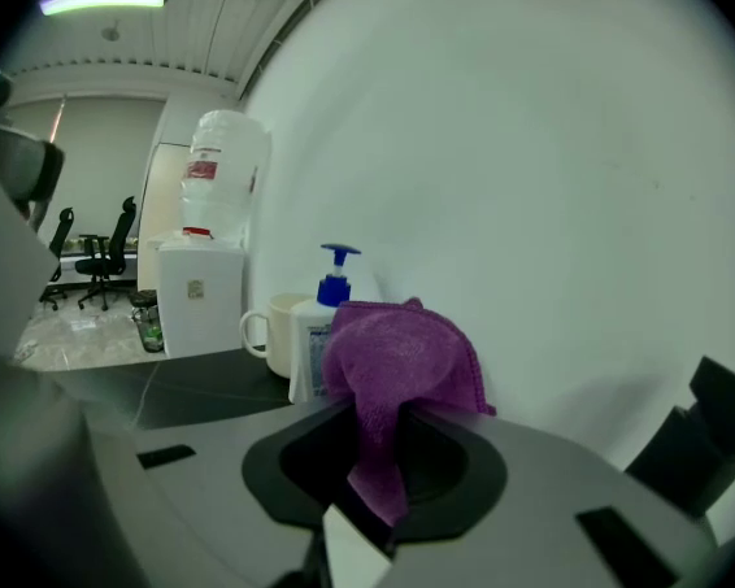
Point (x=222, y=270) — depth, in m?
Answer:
approximately 0.585 m
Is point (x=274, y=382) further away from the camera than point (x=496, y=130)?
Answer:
yes
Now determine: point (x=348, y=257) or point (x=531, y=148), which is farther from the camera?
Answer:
point (x=348, y=257)
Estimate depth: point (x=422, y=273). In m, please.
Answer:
approximately 0.170 m
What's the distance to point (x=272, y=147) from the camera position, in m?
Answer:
approximately 0.502 m
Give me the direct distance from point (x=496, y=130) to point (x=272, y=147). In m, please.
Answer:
approximately 0.651 m
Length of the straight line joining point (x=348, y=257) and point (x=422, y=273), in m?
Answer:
approximately 0.106 m
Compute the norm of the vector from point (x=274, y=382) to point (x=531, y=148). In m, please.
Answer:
approximately 0.333 m
